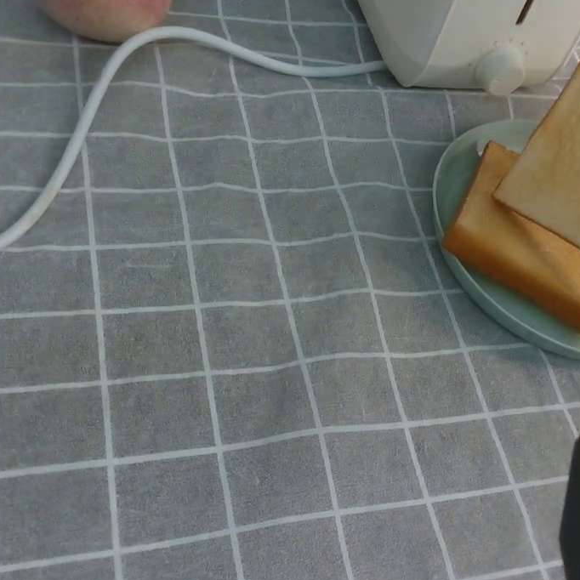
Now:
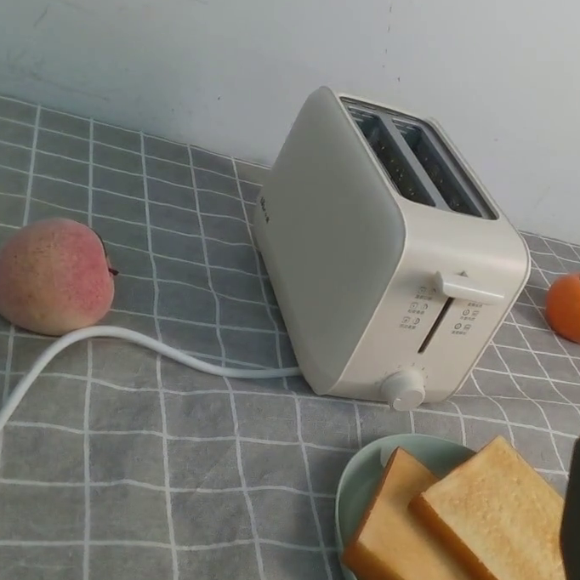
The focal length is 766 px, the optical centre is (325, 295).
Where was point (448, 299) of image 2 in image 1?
out of view
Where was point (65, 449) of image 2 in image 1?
[151, 157]
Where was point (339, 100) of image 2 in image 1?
out of view
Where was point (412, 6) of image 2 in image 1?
out of view
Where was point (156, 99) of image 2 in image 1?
out of view
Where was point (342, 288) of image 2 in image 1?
out of view
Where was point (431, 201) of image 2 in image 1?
out of view
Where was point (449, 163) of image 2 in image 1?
out of view
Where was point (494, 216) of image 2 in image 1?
out of view
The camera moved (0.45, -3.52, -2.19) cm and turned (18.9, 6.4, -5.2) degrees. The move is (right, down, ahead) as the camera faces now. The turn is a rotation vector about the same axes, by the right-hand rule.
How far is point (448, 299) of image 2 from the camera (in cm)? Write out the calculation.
In image 1: out of view, so can't triangulate
Depth by eye ≈ 51.7 cm
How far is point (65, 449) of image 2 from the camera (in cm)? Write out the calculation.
In image 1: (151, 157)
Lens distortion: small
Corrected for the turn = (151, 157) rotated by (-18.9, -6.4, 5.2) degrees = (62, 392)
Parallax in y = 392 - 449 = -57 px
Pixels from centre = 392 - 295 = 97 px
Depth = (focal length × move down - pixels from centre × move ahead) / parallax = (766 × (-3.52) - 97 × (-2.19)) / (-57) = (-2696.32 - (-212.43)) / (-57) = -2483.89 / (-57) = 43.6 cm
